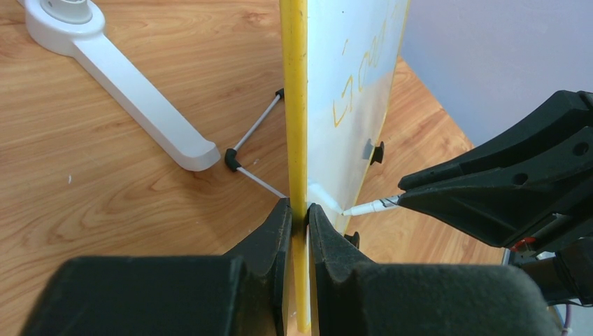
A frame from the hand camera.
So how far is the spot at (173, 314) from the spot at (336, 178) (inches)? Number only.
6.2
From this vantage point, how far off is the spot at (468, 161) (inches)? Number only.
8.3
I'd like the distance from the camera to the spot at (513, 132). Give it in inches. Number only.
7.9
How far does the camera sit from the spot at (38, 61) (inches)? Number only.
10.2
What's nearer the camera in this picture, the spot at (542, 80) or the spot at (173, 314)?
spot at (173, 314)
